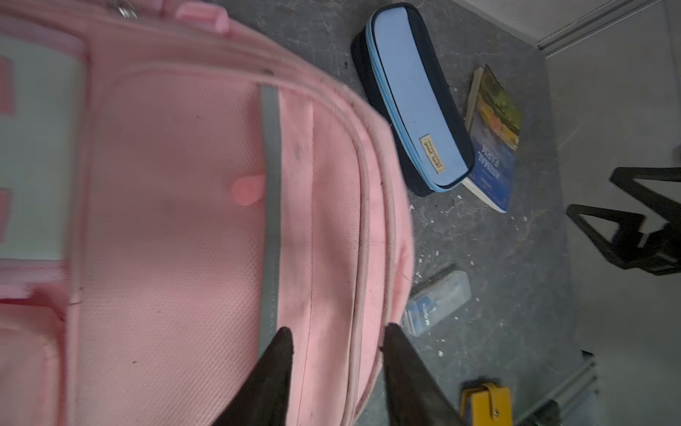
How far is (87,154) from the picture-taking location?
0.133 meters

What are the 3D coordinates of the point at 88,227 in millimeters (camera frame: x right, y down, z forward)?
(-134, 7, 128)

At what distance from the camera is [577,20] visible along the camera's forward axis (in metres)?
0.566

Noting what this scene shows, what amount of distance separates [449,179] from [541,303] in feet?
1.288

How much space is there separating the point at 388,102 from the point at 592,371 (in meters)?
0.783

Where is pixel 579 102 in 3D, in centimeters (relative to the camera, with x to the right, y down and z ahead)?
(59.3, -25.6, 60.2)

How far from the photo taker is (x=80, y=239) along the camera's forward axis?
0.127 meters

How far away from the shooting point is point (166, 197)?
0.452ft

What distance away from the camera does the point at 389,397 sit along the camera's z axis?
0.087 meters

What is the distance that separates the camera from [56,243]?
0.409 feet

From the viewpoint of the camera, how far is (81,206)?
0.129m

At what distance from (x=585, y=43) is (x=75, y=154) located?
0.936 metres

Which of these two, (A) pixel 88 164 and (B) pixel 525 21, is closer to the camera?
(A) pixel 88 164

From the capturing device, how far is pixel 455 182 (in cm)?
32.7

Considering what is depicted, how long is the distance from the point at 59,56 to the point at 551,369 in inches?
31.35

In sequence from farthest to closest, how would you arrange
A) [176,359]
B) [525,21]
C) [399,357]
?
1. [525,21]
2. [176,359]
3. [399,357]

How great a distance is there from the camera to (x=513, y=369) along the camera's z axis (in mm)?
446

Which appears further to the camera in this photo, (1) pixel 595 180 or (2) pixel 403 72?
(1) pixel 595 180

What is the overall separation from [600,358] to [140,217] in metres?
0.924

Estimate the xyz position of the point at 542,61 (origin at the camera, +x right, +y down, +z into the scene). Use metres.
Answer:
(0.509, -0.357, 0.608)

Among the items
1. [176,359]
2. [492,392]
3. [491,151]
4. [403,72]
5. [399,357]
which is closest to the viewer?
[399,357]

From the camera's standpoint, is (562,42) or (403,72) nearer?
(403,72)

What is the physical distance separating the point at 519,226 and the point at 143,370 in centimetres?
59.2
